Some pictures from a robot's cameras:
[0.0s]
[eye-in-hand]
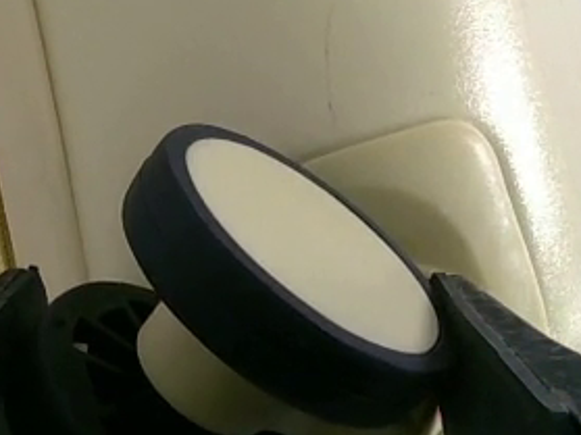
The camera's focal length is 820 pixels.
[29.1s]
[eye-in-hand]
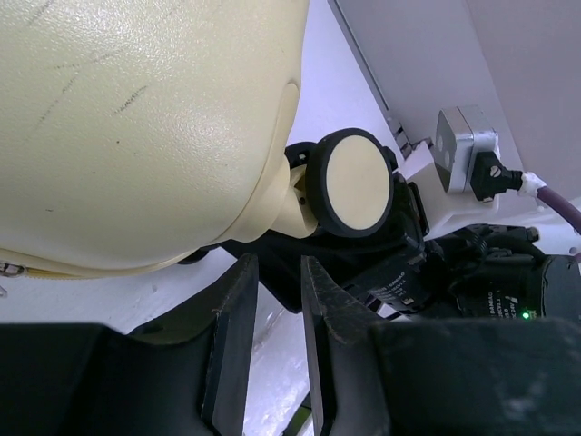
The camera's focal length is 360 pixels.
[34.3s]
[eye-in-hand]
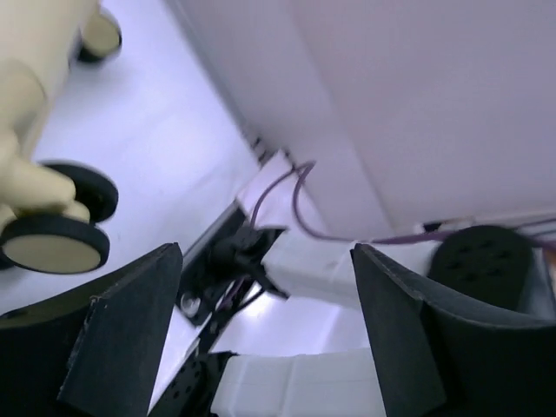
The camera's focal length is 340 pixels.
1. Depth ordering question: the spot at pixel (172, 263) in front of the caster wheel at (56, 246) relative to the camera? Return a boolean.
True
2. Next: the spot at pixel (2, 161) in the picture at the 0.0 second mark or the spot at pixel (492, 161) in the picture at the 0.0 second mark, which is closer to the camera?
The spot at pixel (492, 161) in the picture at the 0.0 second mark.
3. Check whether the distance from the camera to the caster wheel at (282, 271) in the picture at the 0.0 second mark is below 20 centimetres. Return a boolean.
True
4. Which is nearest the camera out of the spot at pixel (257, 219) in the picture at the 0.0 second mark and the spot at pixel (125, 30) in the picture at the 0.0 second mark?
The spot at pixel (257, 219) in the picture at the 0.0 second mark.
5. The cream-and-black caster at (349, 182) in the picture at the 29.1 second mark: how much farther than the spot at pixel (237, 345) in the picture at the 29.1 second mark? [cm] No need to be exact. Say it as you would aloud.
Eight centimetres.
